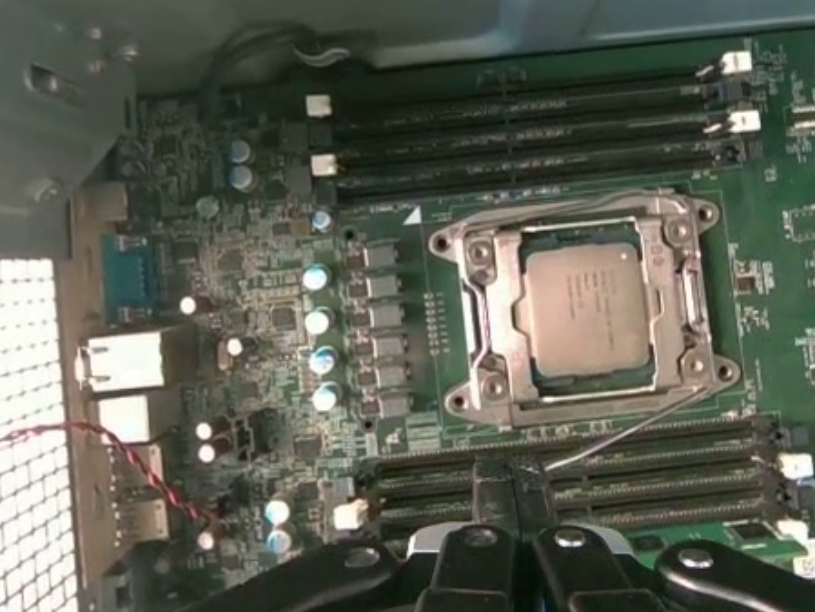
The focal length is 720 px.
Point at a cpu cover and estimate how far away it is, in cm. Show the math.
Position in the image: (487, 306)
Edges: (465, 321), (704, 293)
Size in pixels = √((704 − 465)² + (321 − 293)²) = 241 px
Real size ≈ 8.3 cm
Distance = focal length × real size / size in pixels = 720 × 8.3 / 241 = 24.8 cm
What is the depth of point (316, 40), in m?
0.230
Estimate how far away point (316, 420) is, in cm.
25.0
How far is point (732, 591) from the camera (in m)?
0.099
